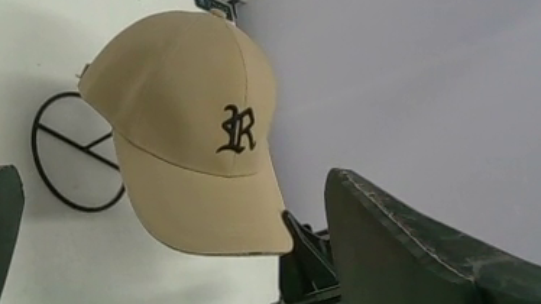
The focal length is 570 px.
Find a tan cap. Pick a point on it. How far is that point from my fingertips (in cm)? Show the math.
Where the fingertips would meet: pixel (171, 181), depth ≈ 14.9 cm
Tan cap: pixel (190, 113), depth ≈ 48.5 cm
Forward = object depth - fingertip depth = 48.5 - 14.9 = 33.6 cm
Right of the fingertips ≈ 0.4 cm
Down from the fingertips ≈ -2.0 cm
Distance = sqrt(forward^2 + right^2 + down^2) = sqrt(33.6^2 + 0.4^2 + (-2.0)^2) = 33.7 cm
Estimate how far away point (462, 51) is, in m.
0.839
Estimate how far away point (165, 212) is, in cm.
45.8
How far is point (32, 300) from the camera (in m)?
0.555
